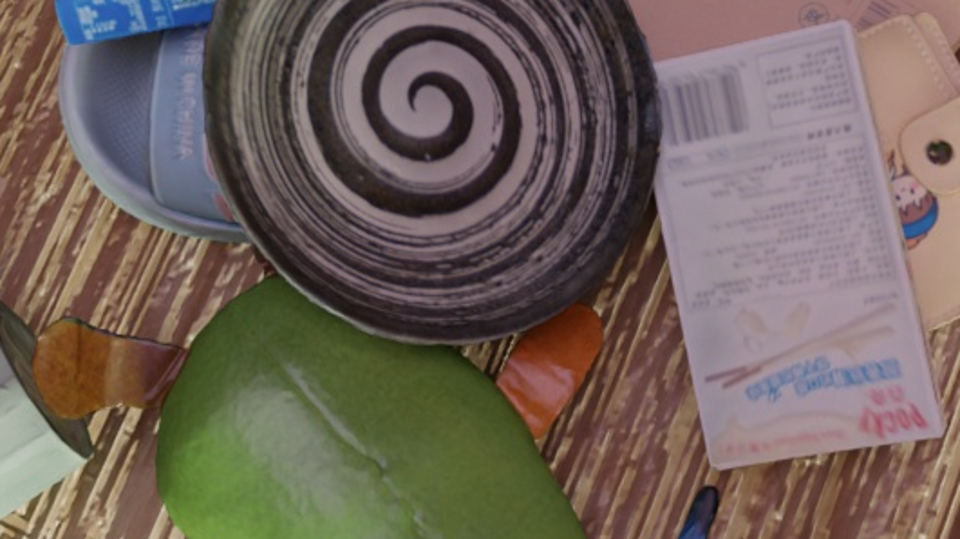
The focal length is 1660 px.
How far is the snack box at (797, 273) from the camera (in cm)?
62.5
